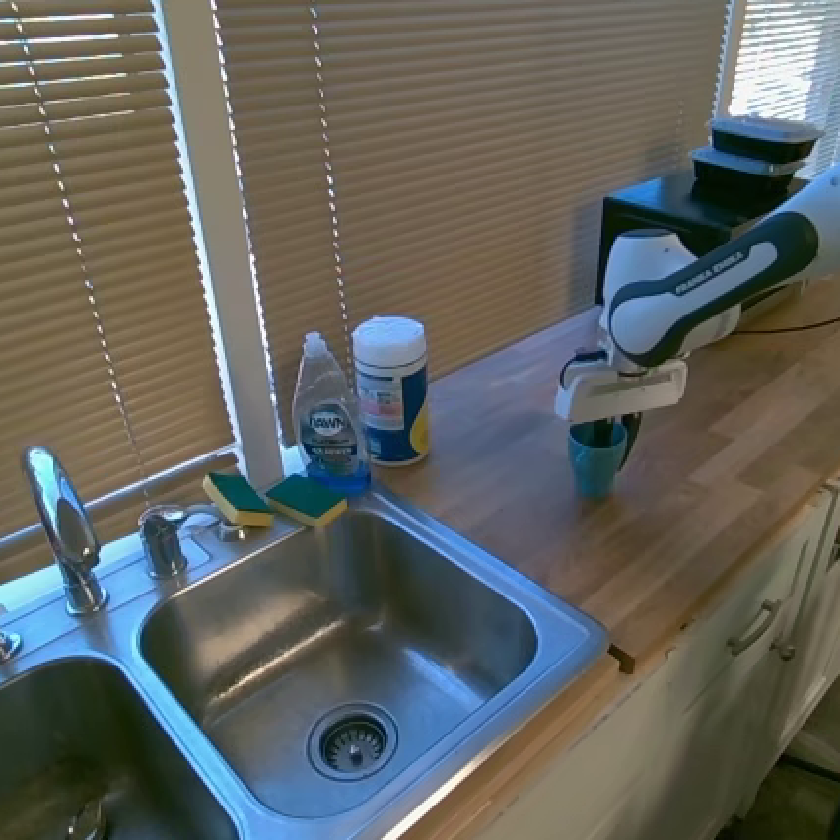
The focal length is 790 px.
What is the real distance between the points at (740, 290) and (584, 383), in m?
0.276
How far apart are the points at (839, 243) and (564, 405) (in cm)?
39.8
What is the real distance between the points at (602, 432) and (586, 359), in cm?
11.9
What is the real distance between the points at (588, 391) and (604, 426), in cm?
7.3
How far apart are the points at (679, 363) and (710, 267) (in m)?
0.280
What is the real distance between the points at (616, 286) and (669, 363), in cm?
14.7
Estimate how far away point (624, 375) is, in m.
1.056
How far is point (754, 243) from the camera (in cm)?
78.8
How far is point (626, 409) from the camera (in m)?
1.093
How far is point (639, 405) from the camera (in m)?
1.101
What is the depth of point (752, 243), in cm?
79.0
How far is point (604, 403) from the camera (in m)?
1.072
